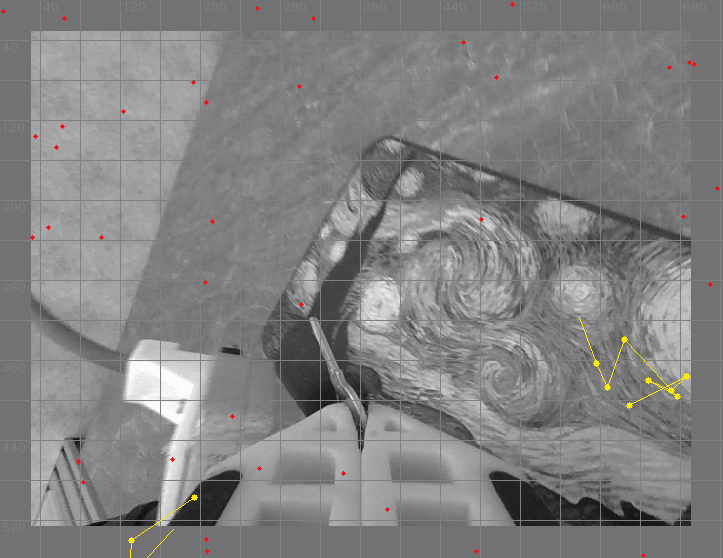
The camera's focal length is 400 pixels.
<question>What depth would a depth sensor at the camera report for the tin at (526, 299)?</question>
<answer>About 130 mm</answer>
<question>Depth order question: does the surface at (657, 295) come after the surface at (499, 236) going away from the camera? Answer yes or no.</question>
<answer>No</answer>
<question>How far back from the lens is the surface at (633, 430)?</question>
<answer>About 103 mm</answer>
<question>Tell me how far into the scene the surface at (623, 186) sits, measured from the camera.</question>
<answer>About 189 mm</answer>
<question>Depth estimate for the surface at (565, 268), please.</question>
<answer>About 124 mm</answer>
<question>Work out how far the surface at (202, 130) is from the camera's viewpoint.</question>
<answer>About 563 mm</answer>
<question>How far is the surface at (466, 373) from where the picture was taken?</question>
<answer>About 137 mm</answer>
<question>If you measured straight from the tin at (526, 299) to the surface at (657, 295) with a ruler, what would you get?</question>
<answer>About 35 mm</answer>
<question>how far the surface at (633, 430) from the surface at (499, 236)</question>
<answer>About 70 mm</answer>
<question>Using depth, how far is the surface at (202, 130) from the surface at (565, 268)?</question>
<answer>About 564 mm</answer>
